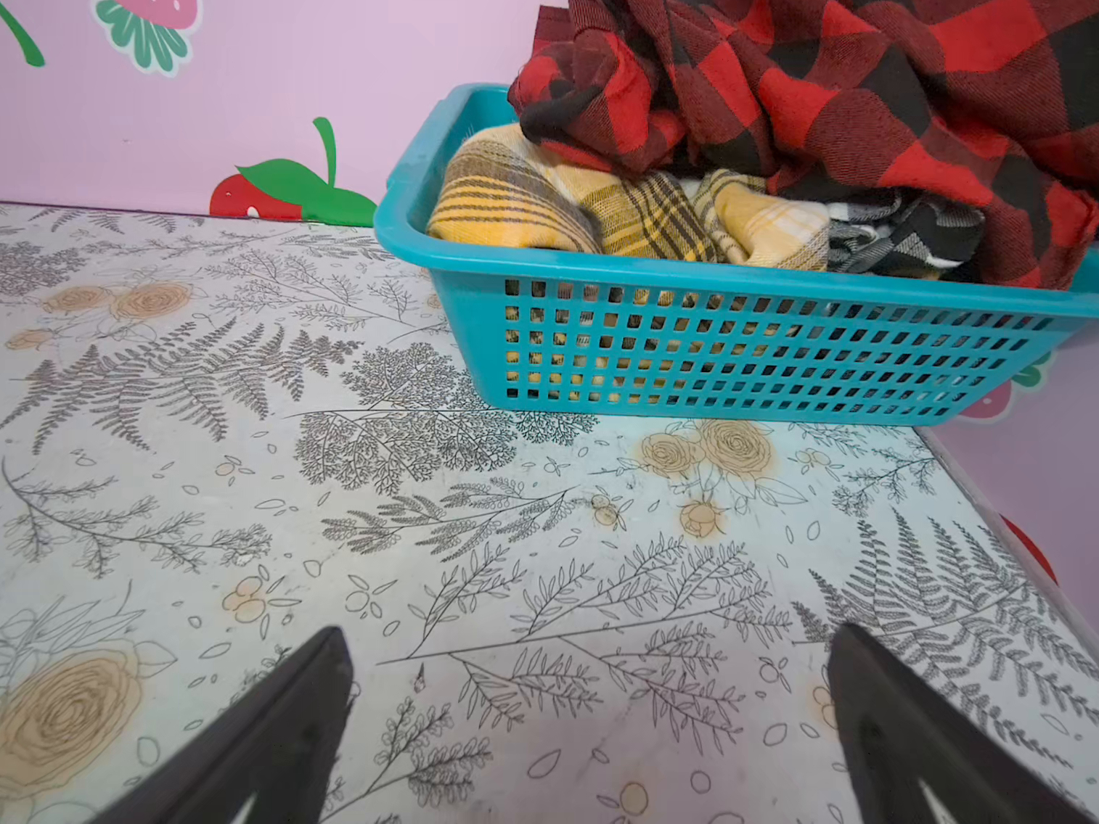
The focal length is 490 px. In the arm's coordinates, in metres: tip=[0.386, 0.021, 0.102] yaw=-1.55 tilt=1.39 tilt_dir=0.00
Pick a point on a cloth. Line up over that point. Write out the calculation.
Cloth: pixel (512, 199)
Where the gripper would land: (554, 805)
Gap right in the image: about -0.035 m
Gap up in the image: about 0.166 m
Image right, in the arm's axes = (cos(yaw), sin(yaw)) = (cos(-1.55), sin(-1.55)) = (0.021, -1.000)
Image up, in the arm's axes = (-sin(yaw), cos(yaw)) = (1.000, 0.021)
Move = gap right * image right + gap up * image up = -0.035 * (0.021, -1.000) + 0.166 * (1.000, 0.021) = (0.165, 0.038) m
Target = tip + move = (0.386, 0.021) + (0.165, 0.038) = (0.551, 0.059) m
Distance to move = sqrt(0.165^2 + 0.038^2) = 0.169 m
Lined up already (within 0.02 m)? 0.169 >= 0.02, so no
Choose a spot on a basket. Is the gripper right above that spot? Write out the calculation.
Basket: pixel (585, 332)
Where the gripper would land: (554, 805)
Gap right in the image: about 0.002 m
Gap up in the image: about 0.141 m
Image right, in the arm's axes = (cos(yaw), sin(yaw)) = (cos(-1.55), sin(-1.55)) = (0.021, -1.000)
Image up, in the arm's axes = (-sin(yaw), cos(yaw)) = (1.000, 0.021)
Move = gap right * image right + gap up * image up = 0.002 * (0.021, -1.000) + 0.141 * (1.000, 0.021) = (0.141, 0.001) m
Target = tip + move = (0.386, 0.021) + (0.141, 0.001) = (0.527, 0.022) m
Distance to move = sqrt(0.141^2 + 0.001^2) = 0.141 m
Lined up (within 0.02 m)? 0.141 >= 0.02, so no
